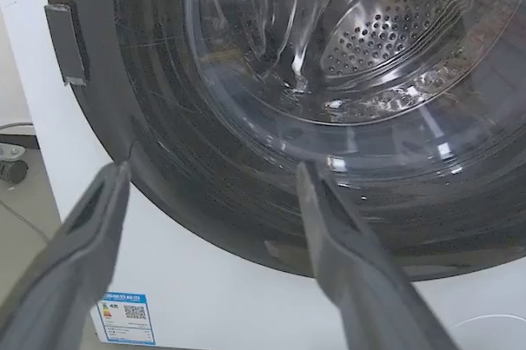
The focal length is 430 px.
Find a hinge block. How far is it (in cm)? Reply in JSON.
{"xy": [68, 42], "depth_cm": 31.3}
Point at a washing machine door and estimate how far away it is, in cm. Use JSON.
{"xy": [400, 20], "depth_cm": 36.5}
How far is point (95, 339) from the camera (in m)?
0.63
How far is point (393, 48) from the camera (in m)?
0.38
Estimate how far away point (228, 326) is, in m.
0.54
